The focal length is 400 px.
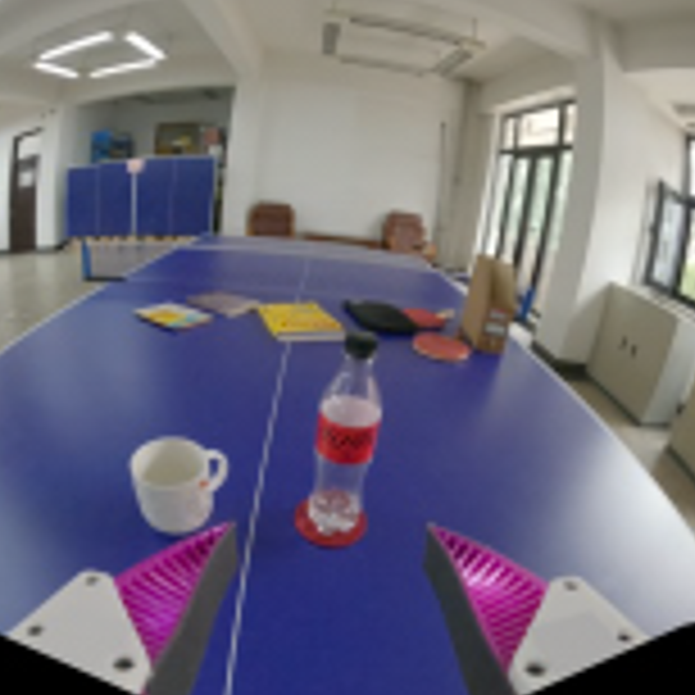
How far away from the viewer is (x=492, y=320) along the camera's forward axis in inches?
43.17

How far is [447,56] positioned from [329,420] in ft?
17.72

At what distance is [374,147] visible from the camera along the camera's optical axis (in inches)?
238.12

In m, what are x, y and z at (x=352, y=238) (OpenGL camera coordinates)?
(0.087, 1.857, -6.581)

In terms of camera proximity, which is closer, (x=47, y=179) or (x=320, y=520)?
(x=320, y=520)

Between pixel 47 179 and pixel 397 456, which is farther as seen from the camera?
pixel 47 179

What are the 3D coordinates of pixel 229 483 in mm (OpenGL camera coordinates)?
(-159, -182, -499)

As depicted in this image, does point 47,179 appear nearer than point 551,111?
No

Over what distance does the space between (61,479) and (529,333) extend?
4.59 meters

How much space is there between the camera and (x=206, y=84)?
212.33 inches

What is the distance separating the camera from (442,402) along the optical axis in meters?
0.80

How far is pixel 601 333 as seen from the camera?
3.08 meters

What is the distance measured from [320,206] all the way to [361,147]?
4.066ft

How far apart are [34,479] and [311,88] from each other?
6.82m

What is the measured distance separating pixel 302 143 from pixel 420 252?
2.67 metres

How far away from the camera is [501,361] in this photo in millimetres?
1089

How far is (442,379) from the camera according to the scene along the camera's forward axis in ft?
2.98

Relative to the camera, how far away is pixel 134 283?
1360mm

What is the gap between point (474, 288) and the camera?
1231 millimetres

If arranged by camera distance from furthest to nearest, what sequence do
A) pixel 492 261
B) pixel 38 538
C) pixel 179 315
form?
1. pixel 492 261
2. pixel 179 315
3. pixel 38 538

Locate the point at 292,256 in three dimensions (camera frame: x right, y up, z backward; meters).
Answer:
(-0.296, 0.505, -2.143)

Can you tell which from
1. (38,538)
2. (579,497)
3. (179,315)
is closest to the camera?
(38,538)

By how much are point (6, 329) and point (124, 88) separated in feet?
16.82
